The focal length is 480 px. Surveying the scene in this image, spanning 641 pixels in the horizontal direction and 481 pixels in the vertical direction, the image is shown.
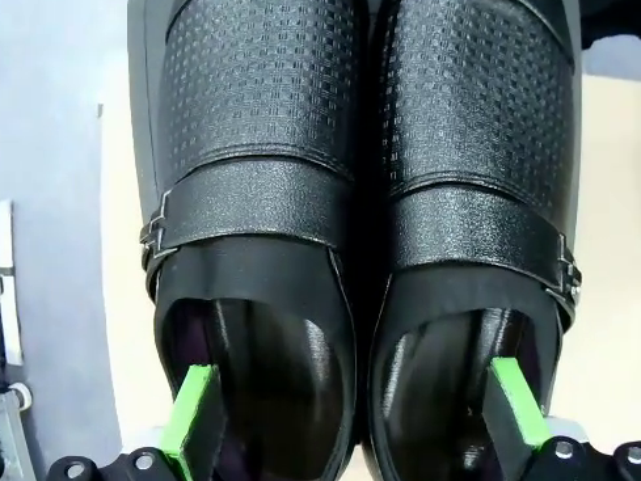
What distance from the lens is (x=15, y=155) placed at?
1.277 meters

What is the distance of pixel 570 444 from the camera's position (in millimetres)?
90

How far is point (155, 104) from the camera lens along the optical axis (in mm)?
201

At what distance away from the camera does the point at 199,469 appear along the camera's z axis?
0.350 ft

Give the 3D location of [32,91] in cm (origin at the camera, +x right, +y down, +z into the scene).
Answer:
(-92.3, -46.9, 126.8)

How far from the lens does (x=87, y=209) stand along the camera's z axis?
1.261 meters

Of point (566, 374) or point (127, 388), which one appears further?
point (127, 388)

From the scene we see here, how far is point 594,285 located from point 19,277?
151.1 cm

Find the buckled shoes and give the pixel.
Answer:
(443, 227)

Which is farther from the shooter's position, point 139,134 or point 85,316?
point 85,316

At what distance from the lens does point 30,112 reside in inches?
49.99

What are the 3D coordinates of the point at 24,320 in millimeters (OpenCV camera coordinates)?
(-938, 248, 1286)

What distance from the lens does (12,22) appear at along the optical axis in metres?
1.270

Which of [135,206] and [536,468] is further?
[135,206]

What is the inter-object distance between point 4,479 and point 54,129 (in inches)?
42.22

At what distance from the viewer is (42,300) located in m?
1.280

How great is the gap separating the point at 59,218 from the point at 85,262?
160mm

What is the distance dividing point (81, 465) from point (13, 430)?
1.459 m
